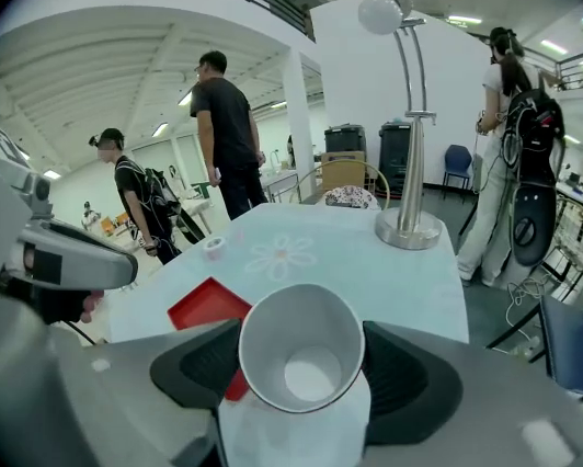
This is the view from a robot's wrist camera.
- farther from lens, the point at column 328, row 102 or the point at column 228, row 351: The point at column 328, row 102
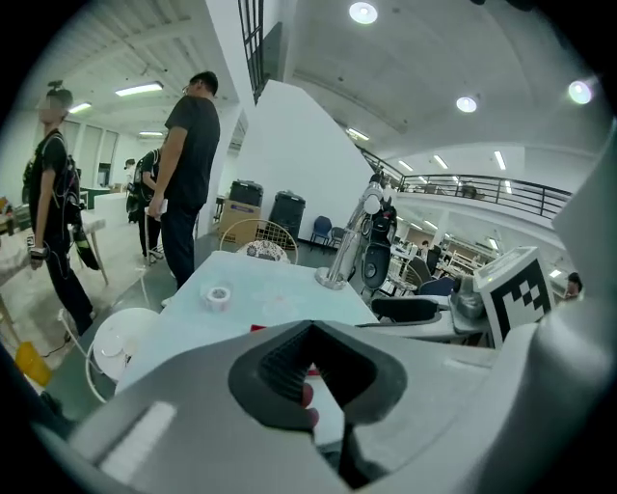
- farther from lens, the point at column 225, row 205 or the point at column 300, row 190: The point at column 300, row 190
